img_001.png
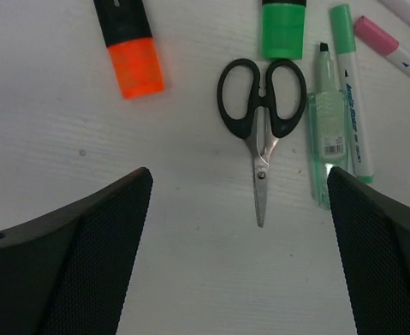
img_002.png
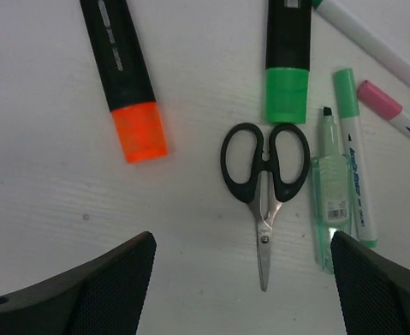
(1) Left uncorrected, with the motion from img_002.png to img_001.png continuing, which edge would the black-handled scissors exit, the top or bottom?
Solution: top
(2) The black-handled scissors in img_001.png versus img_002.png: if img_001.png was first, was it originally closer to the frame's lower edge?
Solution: no
